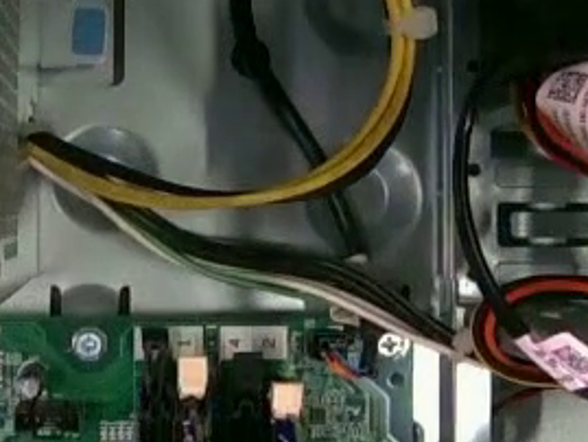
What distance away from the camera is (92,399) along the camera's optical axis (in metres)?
0.205

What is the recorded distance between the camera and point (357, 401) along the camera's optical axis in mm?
218

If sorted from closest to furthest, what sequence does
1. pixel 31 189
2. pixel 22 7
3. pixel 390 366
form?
pixel 22 7 → pixel 31 189 → pixel 390 366

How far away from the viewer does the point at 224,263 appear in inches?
8.17

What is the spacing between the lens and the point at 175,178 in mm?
219

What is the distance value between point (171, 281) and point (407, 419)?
6.7cm

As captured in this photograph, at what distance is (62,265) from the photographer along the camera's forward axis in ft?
0.698

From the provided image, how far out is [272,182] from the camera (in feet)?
0.735

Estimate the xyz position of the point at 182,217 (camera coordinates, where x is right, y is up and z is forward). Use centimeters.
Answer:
(-2.8, 0.1, 21.6)

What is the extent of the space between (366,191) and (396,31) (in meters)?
0.081

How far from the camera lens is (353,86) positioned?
0.748 ft

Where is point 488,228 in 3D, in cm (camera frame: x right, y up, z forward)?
(4.8, -0.2, 23.0)

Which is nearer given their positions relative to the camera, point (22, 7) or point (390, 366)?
point (22, 7)

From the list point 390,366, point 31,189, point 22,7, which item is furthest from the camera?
point 390,366

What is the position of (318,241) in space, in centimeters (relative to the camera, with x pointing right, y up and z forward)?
(0.5, -0.5, 22.5)

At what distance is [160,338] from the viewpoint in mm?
204

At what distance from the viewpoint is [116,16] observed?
0.217 metres

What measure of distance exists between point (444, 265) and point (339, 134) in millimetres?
43

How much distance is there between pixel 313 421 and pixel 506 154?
0.271 ft

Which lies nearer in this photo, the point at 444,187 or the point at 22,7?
the point at 22,7

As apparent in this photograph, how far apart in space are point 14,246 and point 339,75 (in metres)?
0.100

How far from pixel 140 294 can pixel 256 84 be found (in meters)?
0.061
